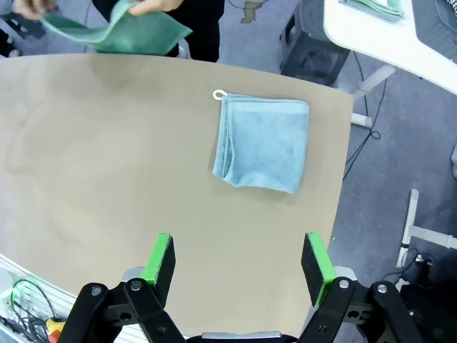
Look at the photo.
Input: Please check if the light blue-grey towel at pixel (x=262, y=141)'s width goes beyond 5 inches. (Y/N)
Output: Y.
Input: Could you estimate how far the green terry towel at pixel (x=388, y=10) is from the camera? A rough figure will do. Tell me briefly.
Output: Somewhere near 19 inches.
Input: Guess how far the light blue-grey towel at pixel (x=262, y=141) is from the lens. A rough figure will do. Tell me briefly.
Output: Depth: 19 inches.
